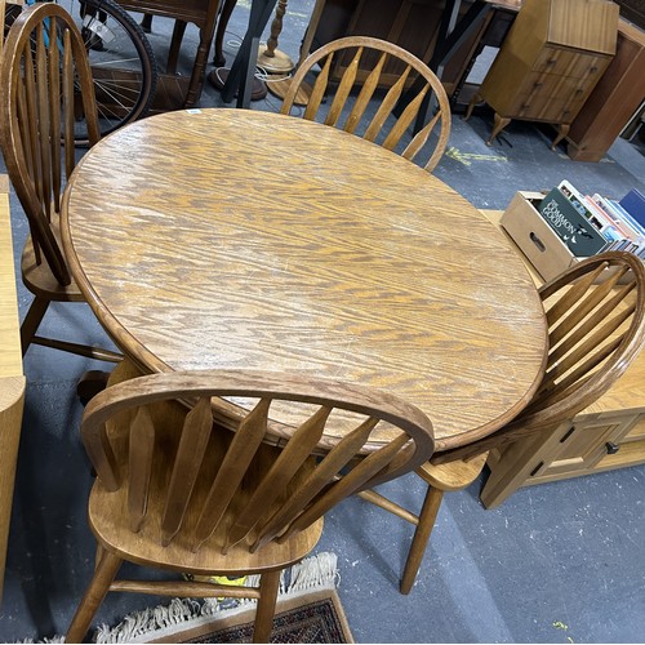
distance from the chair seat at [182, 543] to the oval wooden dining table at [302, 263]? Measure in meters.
about 0.544 meters
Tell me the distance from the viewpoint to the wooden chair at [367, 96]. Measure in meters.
about 2.254 meters
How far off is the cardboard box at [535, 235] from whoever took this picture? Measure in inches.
about 97.6 inches
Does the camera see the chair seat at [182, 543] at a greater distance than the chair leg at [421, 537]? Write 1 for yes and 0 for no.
0
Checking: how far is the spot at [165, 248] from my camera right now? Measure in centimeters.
about 163.9 centimeters
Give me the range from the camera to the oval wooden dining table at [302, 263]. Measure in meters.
about 1.716 meters
